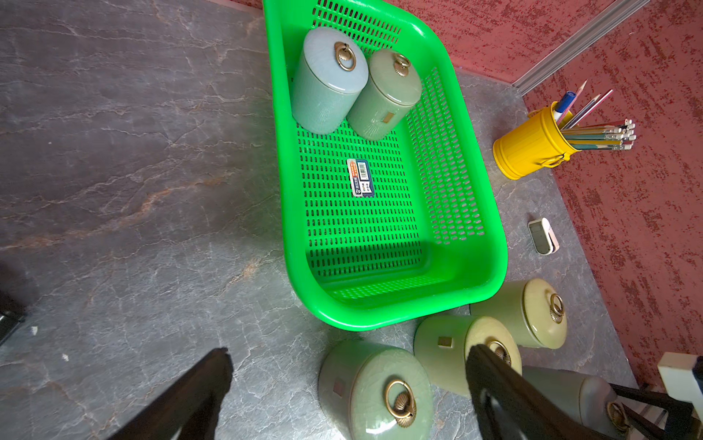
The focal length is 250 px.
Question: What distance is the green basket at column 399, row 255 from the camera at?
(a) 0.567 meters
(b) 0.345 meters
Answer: (b) 0.345 meters

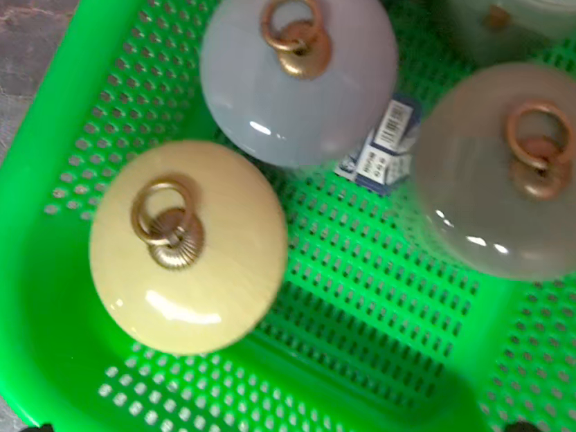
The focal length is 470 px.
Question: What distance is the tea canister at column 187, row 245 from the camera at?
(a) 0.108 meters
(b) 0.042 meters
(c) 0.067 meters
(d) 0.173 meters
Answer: (d) 0.173 meters

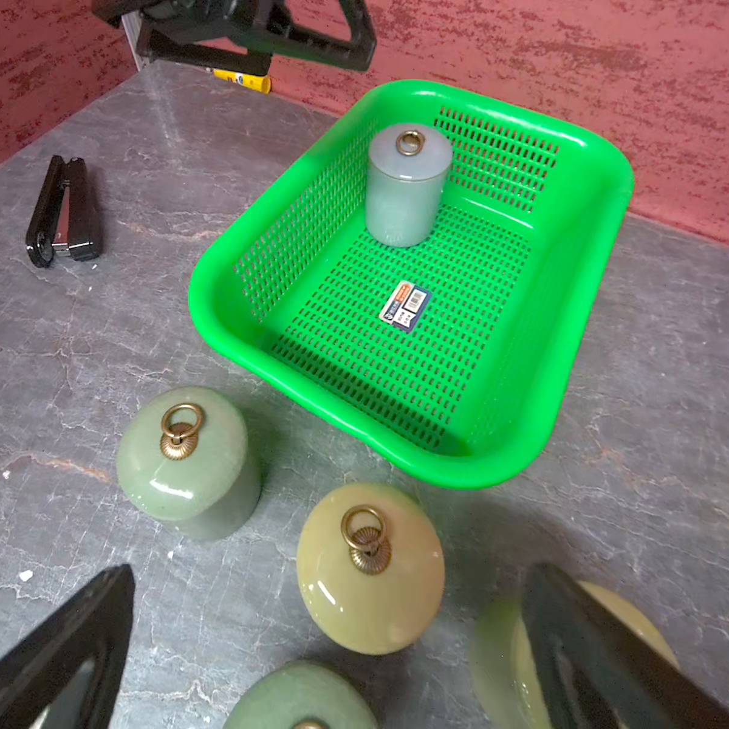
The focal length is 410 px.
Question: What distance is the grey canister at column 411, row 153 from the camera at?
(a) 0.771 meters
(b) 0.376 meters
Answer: (b) 0.376 meters

